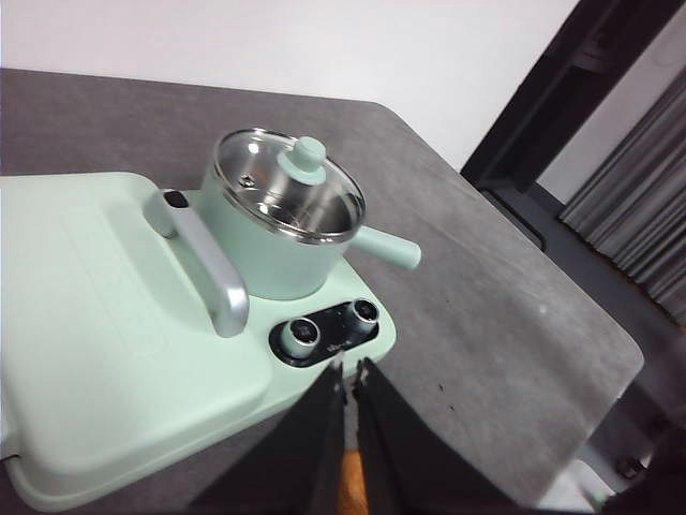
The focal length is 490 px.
The photo places the small steamer at <281, 230> at a depth of 412 millimetres.
Of the spot at <182, 247> and the spot at <471, 37>, the one in front from the camera's view is the spot at <182, 247>.
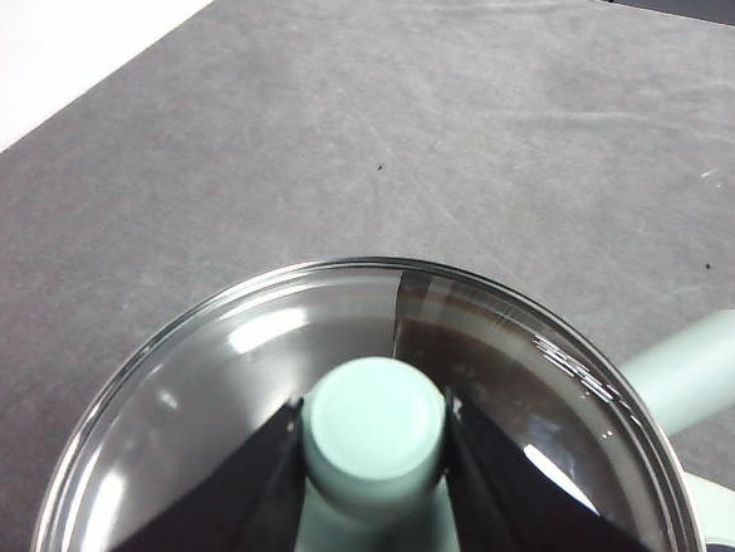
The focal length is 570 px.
The photo places the knob at <373, 426> at a depth of 107 millimetres.
Of the spot at <63, 396> and the spot at <538, 497>, the one in front from the camera's view is the spot at <538, 497>.
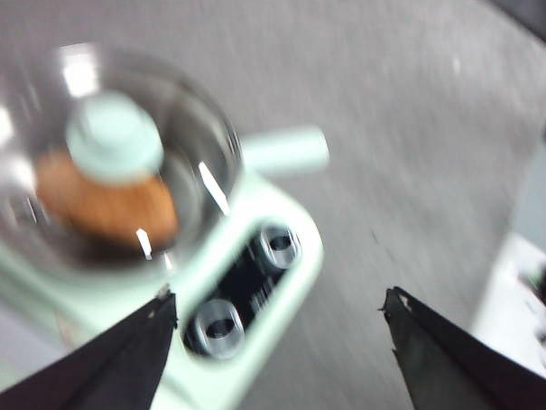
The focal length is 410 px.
The photo places the orange-brown potato at <105, 208> at a depth of 248 millimetres.
Of the spot at <472, 23> and the spot at <154, 341>, the one in front from the camera's view is the spot at <154, 341>.
